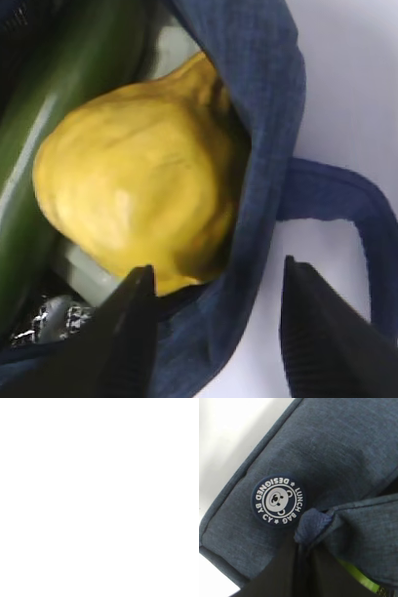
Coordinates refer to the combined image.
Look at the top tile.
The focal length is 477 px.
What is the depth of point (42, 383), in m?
0.070
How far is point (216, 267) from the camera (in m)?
0.147
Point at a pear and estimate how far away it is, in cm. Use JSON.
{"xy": [137, 188], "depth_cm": 12.8}
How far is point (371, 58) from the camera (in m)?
0.226
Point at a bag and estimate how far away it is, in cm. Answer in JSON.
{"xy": [265, 126], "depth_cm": 12.1}
